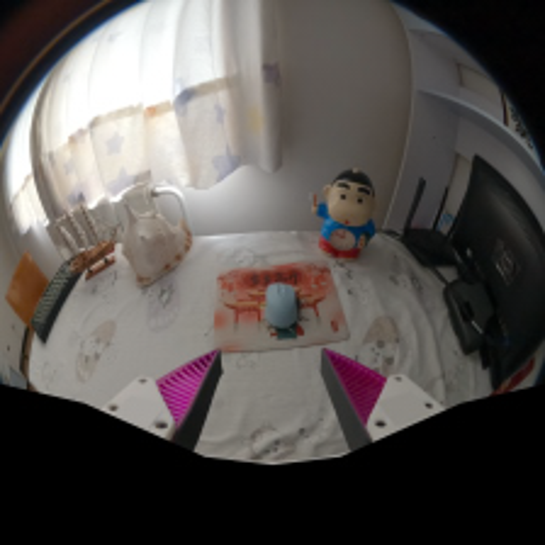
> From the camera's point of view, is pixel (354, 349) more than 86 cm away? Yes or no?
No
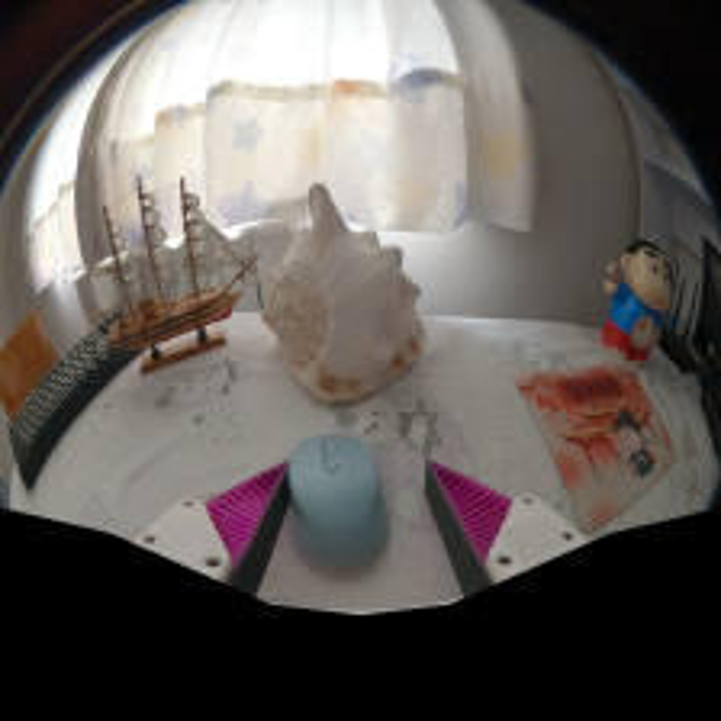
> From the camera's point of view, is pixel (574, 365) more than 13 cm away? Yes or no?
Yes
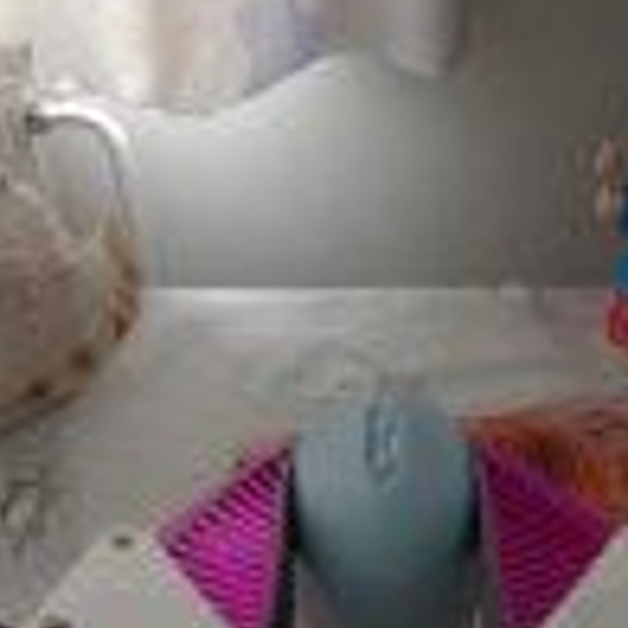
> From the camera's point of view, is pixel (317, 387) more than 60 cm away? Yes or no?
No
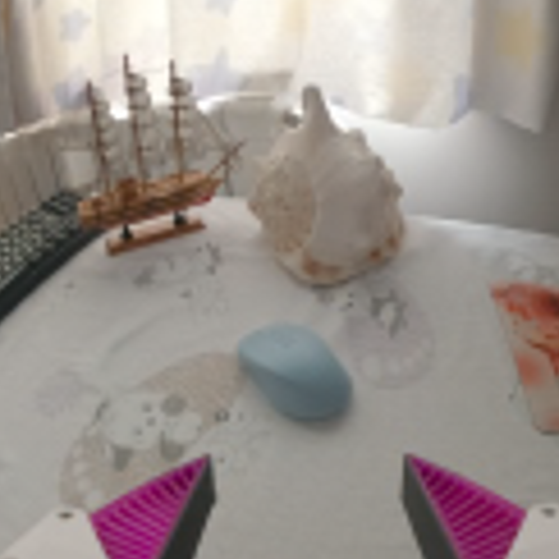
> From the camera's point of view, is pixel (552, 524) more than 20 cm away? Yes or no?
No
